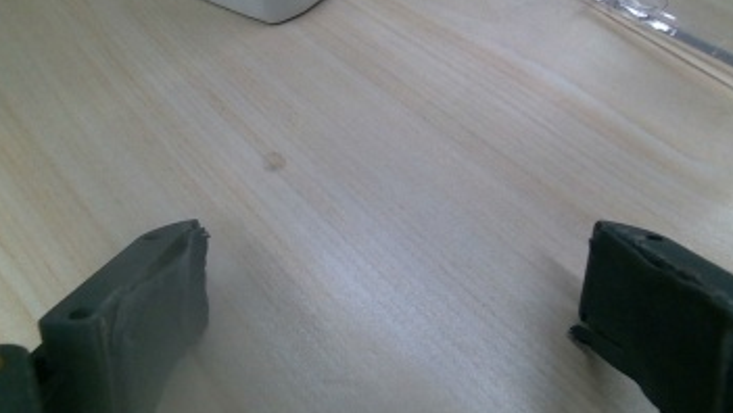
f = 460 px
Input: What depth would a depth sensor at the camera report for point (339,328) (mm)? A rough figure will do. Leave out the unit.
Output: 99
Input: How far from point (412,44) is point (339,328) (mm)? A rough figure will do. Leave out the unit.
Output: 92
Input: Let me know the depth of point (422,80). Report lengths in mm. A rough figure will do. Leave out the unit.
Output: 136
